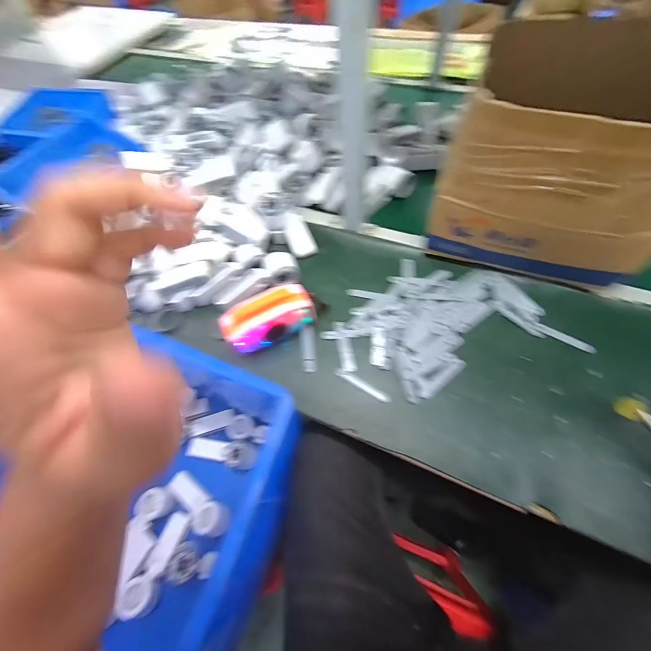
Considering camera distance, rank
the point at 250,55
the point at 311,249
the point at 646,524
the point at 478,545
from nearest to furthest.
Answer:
the point at 646,524
the point at 311,249
the point at 478,545
the point at 250,55

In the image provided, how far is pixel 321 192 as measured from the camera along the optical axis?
2.284 feet

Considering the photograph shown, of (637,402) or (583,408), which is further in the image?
(583,408)

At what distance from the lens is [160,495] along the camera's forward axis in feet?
2.053

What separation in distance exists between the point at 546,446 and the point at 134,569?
2.568ft

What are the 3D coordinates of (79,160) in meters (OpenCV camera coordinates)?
(-0.621, -0.417, 0.740)

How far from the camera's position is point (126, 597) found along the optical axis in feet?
1.780

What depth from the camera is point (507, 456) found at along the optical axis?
44.5cm

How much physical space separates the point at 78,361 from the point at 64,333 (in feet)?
0.042

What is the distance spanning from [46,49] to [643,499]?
2.302m

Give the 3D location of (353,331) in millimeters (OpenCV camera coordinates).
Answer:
(51, 10, 542)

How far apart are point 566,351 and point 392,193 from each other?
0.483 meters

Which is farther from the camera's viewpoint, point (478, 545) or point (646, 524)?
point (478, 545)

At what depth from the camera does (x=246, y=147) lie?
2.268ft

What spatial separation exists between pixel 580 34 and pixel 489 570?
53.83 inches

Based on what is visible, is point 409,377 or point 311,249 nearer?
point 409,377

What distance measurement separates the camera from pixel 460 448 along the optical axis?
0.456 m

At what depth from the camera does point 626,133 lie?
1.088 feet

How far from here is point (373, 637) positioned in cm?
38.5

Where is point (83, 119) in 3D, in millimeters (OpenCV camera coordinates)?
(-661, -564, 802)

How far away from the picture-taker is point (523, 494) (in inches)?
16.45

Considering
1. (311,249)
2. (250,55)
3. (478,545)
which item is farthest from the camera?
(250,55)

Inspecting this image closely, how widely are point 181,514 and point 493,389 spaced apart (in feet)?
2.230
